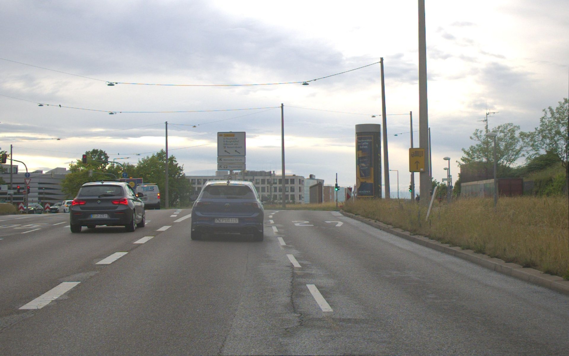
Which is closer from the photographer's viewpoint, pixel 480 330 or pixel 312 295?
pixel 480 330

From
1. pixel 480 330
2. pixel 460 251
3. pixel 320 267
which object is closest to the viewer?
pixel 480 330

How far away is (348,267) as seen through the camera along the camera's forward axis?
1652 cm

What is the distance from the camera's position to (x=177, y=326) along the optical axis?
31.5ft

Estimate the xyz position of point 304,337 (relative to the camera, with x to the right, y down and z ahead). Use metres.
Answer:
(0.19, 1.45, 9.11)

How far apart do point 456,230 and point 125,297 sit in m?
12.4

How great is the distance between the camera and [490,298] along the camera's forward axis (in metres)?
12.2

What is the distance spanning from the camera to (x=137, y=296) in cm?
1205

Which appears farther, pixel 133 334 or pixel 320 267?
pixel 320 267

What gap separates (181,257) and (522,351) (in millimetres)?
10158

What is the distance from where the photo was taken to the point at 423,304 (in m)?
11.3

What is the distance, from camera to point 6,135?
75.1 meters

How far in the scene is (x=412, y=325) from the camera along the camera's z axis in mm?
9755

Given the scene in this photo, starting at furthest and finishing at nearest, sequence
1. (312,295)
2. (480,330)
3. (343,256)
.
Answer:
(343,256), (312,295), (480,330)

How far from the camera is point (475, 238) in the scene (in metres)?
20.7

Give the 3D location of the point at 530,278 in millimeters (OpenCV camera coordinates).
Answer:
(3603, 1500, 14768)

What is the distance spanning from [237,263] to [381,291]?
174 inches

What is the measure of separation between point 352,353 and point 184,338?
5.36ft

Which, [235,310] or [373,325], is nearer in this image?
[373,325]

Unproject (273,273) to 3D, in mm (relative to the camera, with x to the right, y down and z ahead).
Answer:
(-140, 1467, 15092)

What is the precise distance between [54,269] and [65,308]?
4.59 meters

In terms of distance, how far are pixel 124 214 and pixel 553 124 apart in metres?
26.8

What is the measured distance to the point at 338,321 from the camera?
9946 mm
